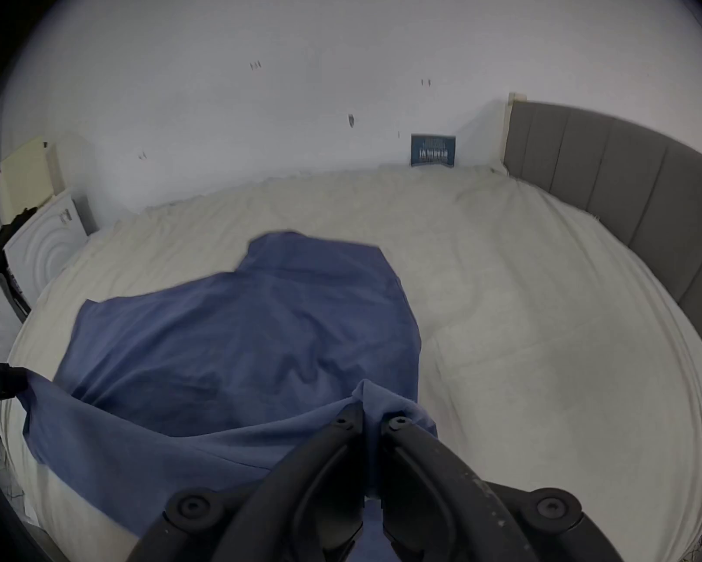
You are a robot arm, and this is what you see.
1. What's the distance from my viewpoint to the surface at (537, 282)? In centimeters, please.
26.6
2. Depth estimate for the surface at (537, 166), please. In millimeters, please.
540
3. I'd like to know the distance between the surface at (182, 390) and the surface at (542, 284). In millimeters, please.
441
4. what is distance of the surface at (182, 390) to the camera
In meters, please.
0.194
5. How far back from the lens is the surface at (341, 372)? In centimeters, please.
20.3
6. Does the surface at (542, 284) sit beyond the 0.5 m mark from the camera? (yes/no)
no
